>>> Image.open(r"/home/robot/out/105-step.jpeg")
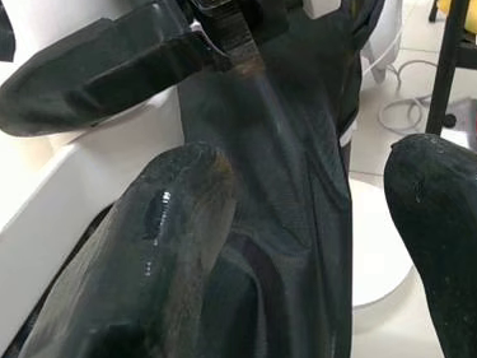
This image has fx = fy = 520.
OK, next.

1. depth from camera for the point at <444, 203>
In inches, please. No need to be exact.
The depth is 3 inches.
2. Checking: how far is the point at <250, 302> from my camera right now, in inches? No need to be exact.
Roughly 6 inches from the viewpoint.
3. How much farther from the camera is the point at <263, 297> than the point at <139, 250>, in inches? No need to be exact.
Around 3 inches deeper.
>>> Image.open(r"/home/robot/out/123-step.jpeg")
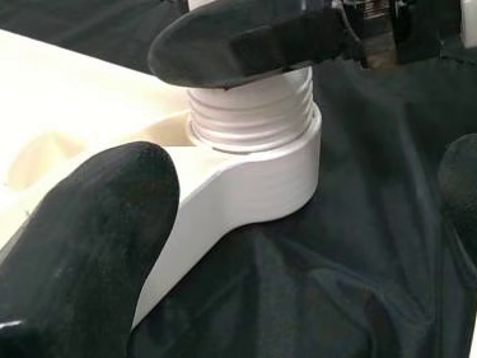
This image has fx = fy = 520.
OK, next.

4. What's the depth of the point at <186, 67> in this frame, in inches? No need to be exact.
Roughly 6 inches from the viewpoint.
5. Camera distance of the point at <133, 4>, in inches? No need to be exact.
Somewhere near 14 inches.
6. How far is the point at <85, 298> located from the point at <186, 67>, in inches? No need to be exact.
Somewhere around 4 inches.
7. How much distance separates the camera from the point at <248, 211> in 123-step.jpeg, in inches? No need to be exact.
About 7 inches.
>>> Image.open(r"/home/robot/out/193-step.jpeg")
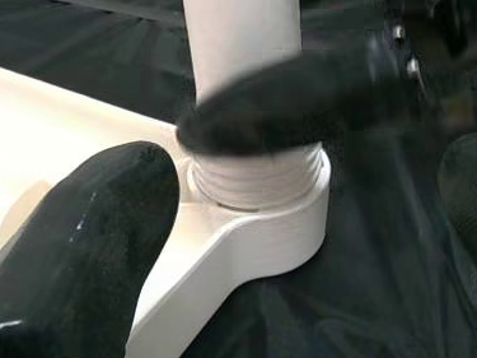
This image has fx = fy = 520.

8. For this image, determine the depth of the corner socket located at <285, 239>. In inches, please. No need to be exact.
It's roughly 7 inches from the lens.
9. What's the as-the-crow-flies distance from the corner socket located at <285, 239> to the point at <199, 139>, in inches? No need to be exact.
roughly 2 inches
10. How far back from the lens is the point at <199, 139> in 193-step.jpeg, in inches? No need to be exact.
6 inches, roughly.
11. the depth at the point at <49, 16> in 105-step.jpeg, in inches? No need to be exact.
6 inches, roughly.
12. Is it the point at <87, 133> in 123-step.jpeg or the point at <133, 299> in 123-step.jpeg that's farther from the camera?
The farther one is the point at <87, 133> in 123-step.jpeg.
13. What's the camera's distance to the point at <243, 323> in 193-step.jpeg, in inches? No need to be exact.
I'd say 7 inches.
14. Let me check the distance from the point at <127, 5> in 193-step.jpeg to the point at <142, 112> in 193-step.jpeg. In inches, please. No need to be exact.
That's roughly 6 inches.
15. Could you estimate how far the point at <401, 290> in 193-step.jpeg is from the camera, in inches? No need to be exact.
I'd estimate 7 inches.
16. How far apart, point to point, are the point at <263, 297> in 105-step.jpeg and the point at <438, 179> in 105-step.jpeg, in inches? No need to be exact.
Approximately 3 inches.
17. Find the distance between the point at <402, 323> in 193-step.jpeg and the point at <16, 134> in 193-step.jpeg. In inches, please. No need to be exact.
~7 inches
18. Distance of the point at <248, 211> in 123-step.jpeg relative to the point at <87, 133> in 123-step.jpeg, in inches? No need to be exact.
They're about 3 inches apart.
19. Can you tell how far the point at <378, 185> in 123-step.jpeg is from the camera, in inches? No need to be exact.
Close to 8 inches.
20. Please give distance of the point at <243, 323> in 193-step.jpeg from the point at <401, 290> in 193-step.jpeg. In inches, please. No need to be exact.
It's about 2 inches.
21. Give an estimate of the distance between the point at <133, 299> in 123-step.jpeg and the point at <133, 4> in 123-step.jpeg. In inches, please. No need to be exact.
12 inches
